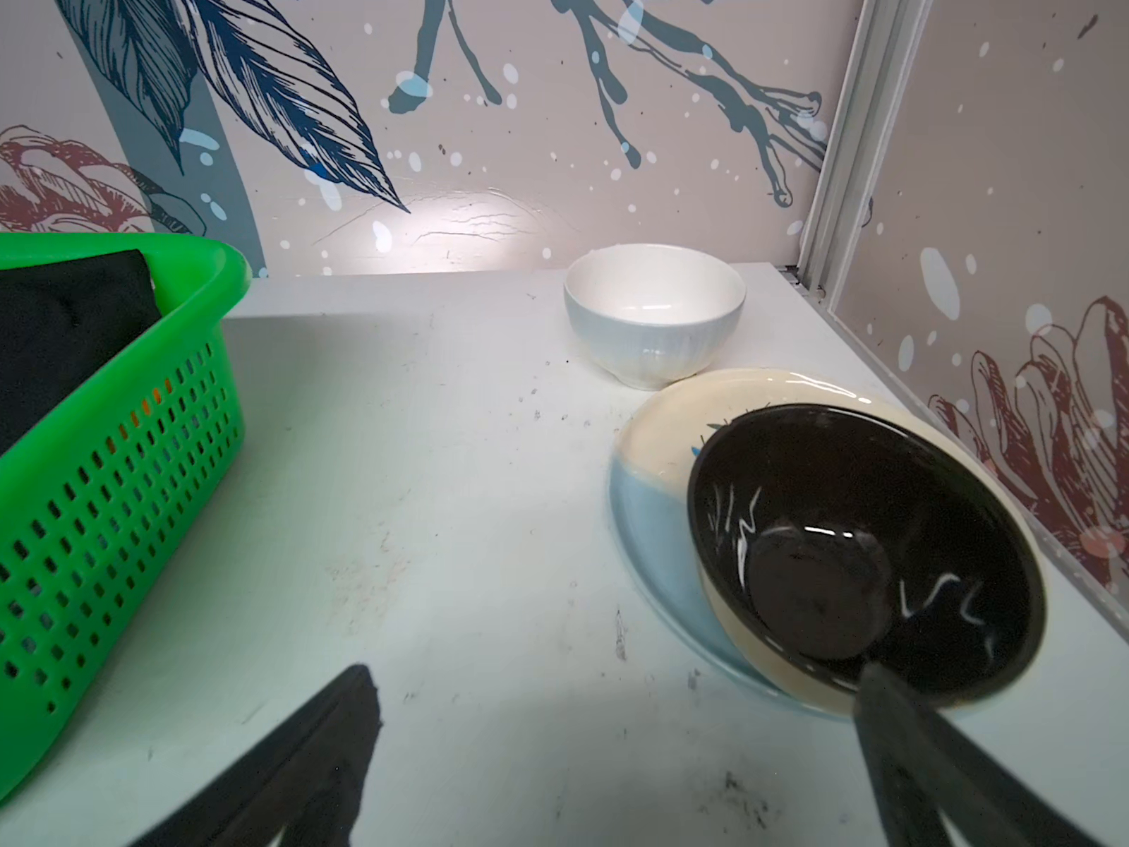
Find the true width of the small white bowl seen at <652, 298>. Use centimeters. 10.4 cm
